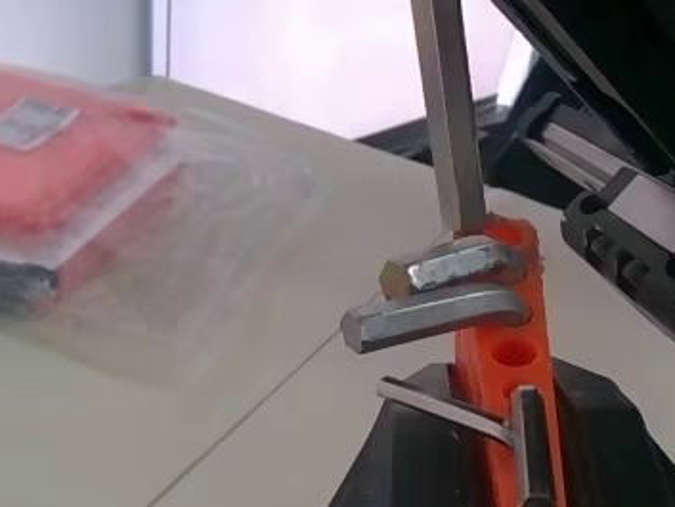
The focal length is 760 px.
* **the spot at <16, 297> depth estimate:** 42 cm
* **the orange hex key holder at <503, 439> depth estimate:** 7 cm
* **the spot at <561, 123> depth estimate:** 13 cm
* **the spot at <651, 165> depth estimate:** 10 cm
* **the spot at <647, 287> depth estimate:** 10 cm
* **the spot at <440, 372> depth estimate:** 9 cm
